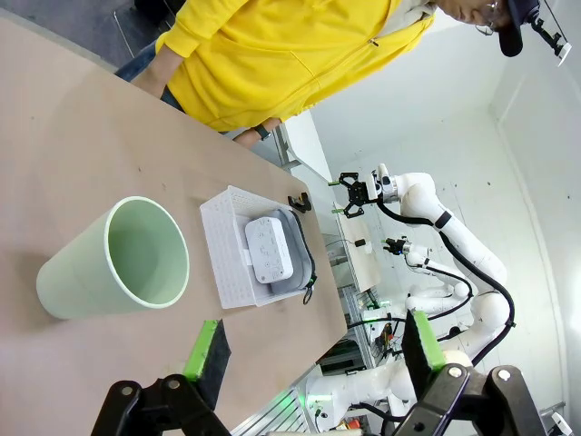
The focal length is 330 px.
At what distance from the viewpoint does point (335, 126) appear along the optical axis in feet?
10.180

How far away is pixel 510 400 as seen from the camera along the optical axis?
70mm

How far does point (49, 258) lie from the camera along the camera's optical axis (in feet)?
0.942

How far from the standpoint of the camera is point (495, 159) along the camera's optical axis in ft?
10.305

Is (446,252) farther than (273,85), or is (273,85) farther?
(446,252)

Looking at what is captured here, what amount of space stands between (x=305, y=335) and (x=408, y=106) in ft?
9.268

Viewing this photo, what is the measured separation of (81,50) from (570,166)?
3615 mm

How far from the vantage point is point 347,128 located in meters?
3.165

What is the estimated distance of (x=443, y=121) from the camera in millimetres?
3326

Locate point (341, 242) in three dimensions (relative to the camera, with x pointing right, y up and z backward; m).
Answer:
(0.333, -0.124, -2.125)

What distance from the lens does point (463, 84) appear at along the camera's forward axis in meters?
2.699

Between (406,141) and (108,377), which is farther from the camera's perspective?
(406,141)

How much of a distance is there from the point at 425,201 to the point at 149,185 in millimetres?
782

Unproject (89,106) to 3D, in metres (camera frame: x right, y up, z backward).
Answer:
(-0.292, 0.169, -0.394)

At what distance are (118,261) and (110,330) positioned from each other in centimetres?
10.6

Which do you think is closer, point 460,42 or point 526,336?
point 460,42

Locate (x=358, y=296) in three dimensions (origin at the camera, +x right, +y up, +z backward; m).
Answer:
(0.451, -0.491, -2.132)

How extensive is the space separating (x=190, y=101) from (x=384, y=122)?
2.841 meters

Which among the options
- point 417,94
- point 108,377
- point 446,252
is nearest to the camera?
point 108,377

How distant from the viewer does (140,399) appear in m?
0.088

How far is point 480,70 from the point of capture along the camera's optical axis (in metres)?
2.483

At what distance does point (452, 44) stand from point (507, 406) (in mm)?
2822

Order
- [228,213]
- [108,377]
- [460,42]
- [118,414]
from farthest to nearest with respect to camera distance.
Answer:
1. [460,42]
2. [228,213]
3. [108,377]
4. [118,414]
